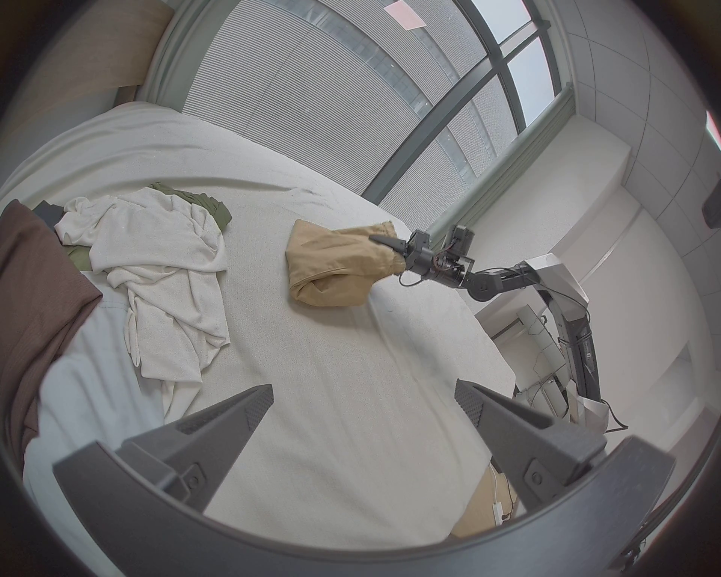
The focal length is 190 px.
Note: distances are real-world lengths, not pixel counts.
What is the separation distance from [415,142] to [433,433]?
155.7 centimetres

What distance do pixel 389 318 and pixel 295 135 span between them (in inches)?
45.14

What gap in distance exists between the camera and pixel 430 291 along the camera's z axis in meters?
0.782

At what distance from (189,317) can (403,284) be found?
575mm

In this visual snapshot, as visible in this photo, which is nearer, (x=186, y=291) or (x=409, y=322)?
(x=186, y=291)

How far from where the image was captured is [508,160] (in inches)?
50.87

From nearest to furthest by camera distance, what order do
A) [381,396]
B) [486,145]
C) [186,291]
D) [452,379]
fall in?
[186,291] → [381,396] → [452,379] → [486,145]

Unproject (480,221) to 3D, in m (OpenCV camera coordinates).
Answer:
(1.252, -0.702, 1.754)

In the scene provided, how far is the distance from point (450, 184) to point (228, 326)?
186.5 centimetres

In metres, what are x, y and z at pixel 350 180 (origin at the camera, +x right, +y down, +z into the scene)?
(-0.068, -0.784, 1.290)

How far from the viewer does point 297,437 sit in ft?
0.578

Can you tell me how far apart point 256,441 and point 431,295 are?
2.400ft

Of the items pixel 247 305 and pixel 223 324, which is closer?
pixel 223 324

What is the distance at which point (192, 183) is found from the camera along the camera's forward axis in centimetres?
29.8

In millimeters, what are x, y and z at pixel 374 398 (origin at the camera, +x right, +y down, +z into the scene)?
(23, 169, 276)

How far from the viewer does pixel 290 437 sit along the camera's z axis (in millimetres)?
172

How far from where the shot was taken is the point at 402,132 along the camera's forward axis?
3.700 ft

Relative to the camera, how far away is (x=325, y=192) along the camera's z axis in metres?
0.809

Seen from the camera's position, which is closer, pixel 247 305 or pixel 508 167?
pixel 247 305

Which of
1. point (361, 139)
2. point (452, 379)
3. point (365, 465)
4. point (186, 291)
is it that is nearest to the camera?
point (186, 291)

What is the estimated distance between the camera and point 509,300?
6.525ft

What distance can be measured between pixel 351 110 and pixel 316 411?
1.411 meters

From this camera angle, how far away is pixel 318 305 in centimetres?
31.9
